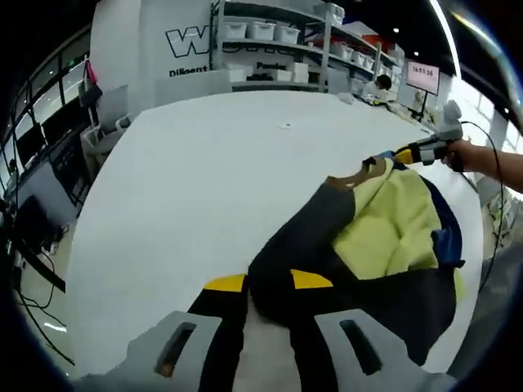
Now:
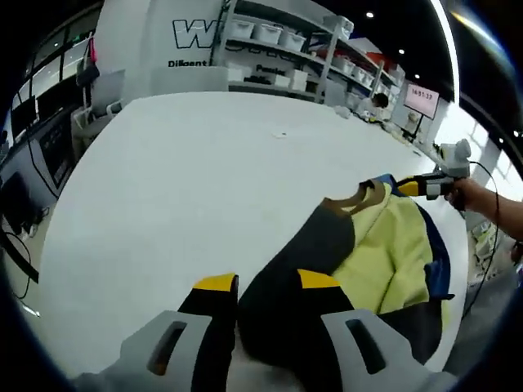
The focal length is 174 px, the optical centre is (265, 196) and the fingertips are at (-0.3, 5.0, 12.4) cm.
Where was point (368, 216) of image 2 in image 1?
[368, 187]
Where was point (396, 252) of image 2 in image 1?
[400, 221]
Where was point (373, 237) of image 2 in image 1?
[376, 207]
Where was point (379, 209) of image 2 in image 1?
[380, 181]
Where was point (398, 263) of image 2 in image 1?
[402, 230]
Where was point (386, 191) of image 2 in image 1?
[387, 165]
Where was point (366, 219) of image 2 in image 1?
[366, 190]
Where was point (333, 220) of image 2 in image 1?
[336, 194]
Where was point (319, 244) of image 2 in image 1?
[321, 217]
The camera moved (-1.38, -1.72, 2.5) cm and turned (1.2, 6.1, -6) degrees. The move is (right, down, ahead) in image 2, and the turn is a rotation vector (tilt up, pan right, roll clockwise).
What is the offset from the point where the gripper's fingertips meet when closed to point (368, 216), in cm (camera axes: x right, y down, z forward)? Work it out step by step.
Match in image 1: (368, 187)
Lens distortion: noticeable, but triangulation still works here
Without the rotation = (368, 187) rotated by (-1.2, -6.1, 6) degrees = (345, 200)
Parallax in x = 345 − 368 = -23 px
Pixels from centre = 345 − 265 = 80 px
Depth = (focal length × move right − pixels from centre × move ahead) ÷ parallax = (174 × (-1.38) − 80 × 2.5) ÷ (-23) = (-240.12 − 200) ÷ (-23) = -440.12 ÷ (-23) = 19.1 cm
Right of the camera ≈ 13.0 cm
Down from the camera ≈ 2.6 cm
From the fingertips = (right, down, depth) − fingertips = (13.0, 2.6, 19.1) − (-0.3, 5.0, 12.4) = (13.3, -2.4, 6.7) cm
Is that point where the fingertips would close? no
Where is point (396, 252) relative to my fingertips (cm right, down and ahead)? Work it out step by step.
Match in image 1: (400, 221)
Lens distortion: too large to triangulate
Estimated depth ≈ 16.7 cm
Right of the camera ≈ 16.9 cm
Down from the camera ≈ 7.3 cm
From the fingertips = (right, down, depth) − fingertips = (16.9, 7.3, 16.7) − (-0.3, 5.0, 12.4) = (17.2, 2.3, 4.3) cm
Is that point where the fingertips would close? no
